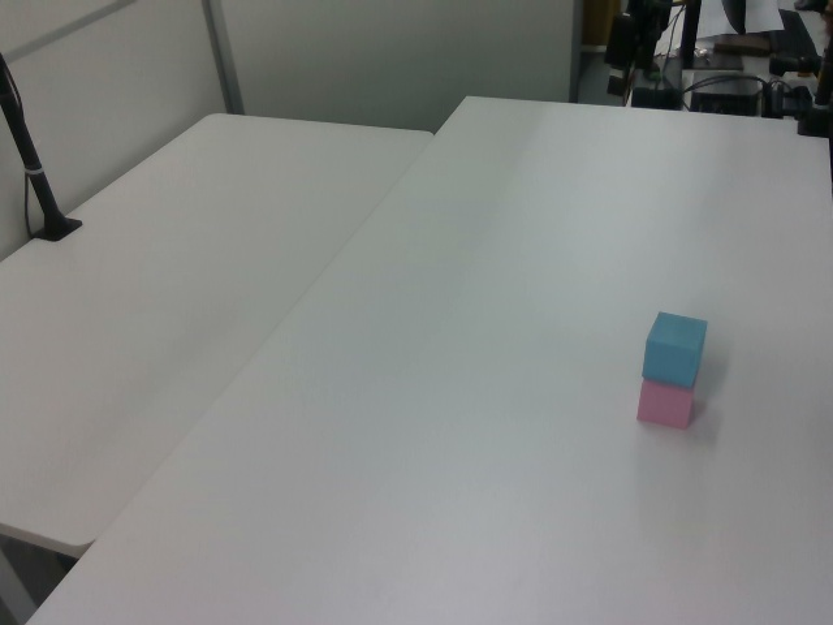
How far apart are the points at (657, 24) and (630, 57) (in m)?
0.074
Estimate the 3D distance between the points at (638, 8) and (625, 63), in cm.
6.2
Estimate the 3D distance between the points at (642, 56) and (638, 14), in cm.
11.8
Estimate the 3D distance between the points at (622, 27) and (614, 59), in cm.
3.7
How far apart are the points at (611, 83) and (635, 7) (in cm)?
9.1
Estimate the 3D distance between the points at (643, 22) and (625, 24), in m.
0.041
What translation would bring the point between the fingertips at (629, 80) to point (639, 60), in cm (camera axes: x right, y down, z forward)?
2.0, -3.2, 2.3
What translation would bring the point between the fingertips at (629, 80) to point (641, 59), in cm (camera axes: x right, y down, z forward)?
2.1, -3.4, 2.1
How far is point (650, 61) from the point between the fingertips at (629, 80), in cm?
4.6
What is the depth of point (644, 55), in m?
1.032
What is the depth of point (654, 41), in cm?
101.8
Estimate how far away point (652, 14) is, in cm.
94.0
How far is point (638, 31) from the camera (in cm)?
94.3
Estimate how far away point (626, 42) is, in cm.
91.8
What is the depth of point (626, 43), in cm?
91.8
